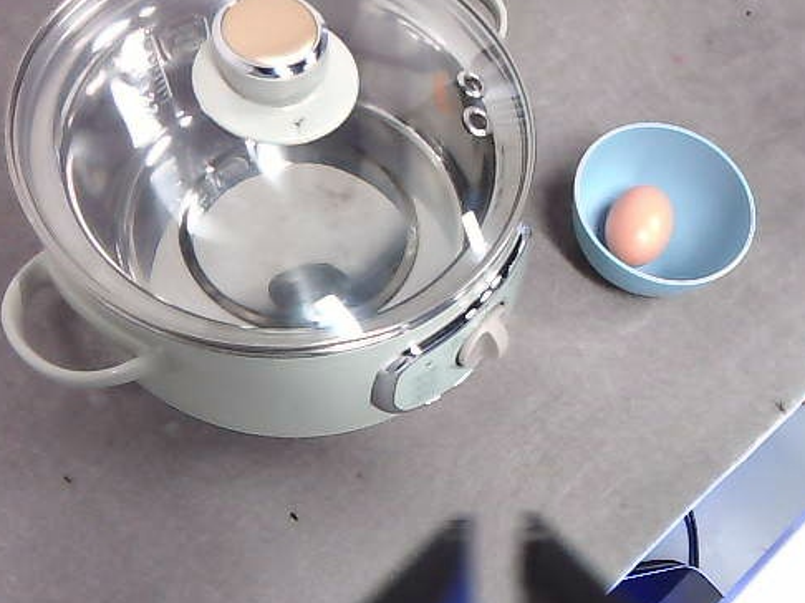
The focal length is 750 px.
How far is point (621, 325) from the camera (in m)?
0.50
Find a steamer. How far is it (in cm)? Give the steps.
Pixel: (285, 386)
Opposite edges: (24, 212), (522, 212)
Size in pixels = 522 - 24 = 498 px
Real size ≈ 22.1 cm
Depth = focal length × real size / size in pixels = 750 × 22.1 / 498 = 33.3 cm
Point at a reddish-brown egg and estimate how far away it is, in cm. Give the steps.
Pixel: (640, 222)
Opposite edges: (605, 226), (673, 226)
Size in pixels = 673 - 605 = 68 px
Real size ≈ 4.6 cm
Depth = focal length × real size / size in pixels = 750 × 4.6 / 68 = 50.7 cm
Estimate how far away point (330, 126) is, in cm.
32.6
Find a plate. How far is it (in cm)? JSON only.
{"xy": [706, 169], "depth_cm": 50.2}
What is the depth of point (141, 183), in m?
0.40
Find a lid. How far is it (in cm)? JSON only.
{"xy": [118, 138], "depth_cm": 37.9}
